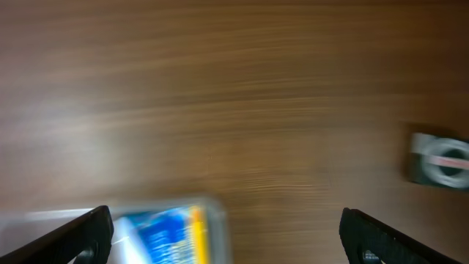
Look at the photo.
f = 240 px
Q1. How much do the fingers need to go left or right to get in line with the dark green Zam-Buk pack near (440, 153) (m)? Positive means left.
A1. -0.248

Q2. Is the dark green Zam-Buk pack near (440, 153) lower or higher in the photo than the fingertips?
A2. higher

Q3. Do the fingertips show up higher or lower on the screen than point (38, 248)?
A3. higher

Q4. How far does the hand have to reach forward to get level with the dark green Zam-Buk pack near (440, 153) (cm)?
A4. 17.5

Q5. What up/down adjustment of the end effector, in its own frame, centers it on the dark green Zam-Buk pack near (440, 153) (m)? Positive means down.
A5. 0.070

